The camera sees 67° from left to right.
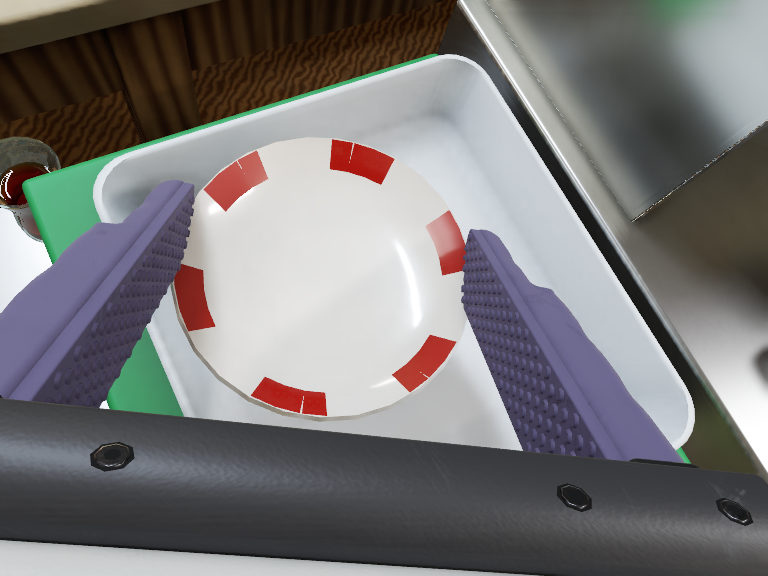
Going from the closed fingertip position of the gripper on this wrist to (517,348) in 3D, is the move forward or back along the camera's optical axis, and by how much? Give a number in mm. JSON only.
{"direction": "back", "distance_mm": 58}

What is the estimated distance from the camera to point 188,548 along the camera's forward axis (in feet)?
0.20

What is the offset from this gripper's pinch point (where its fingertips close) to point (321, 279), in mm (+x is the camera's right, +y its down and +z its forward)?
(-4, 15, 1)

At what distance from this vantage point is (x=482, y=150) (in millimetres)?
313

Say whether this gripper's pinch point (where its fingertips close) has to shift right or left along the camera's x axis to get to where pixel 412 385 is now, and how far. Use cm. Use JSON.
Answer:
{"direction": "right", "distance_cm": 2.8}

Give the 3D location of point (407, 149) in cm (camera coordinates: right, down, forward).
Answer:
(1.3, -7.6, 31.8)

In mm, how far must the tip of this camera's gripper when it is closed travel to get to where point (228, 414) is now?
98

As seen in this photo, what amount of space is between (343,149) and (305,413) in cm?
9.8

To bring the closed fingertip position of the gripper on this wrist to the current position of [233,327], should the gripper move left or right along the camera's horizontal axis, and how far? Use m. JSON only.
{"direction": "left", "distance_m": 0.032}

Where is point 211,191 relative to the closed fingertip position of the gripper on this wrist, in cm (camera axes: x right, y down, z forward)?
(-4.1, -1.5, -0.7)

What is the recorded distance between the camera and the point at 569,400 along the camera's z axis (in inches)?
4.74

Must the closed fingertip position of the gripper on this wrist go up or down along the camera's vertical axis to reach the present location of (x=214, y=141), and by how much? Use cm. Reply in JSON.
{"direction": "up", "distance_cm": 4.9}

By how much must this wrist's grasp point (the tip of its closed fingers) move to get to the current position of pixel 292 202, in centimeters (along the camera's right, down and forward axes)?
(-1.5, -1.4, 0.8)

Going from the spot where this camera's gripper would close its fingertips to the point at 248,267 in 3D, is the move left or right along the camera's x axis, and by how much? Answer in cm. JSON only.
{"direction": "left", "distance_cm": 2.9}

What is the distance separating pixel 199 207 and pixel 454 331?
97 mm

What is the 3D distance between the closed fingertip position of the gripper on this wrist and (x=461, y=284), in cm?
4.9

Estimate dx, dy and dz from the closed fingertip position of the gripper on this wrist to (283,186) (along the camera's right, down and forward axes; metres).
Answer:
(-0.019, -0.020, 0.007)

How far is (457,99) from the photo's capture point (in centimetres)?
31.4

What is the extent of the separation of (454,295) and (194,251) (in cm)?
9.1

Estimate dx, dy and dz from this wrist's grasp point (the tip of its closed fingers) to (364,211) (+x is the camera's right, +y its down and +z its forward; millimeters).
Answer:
(11, -11, 13)
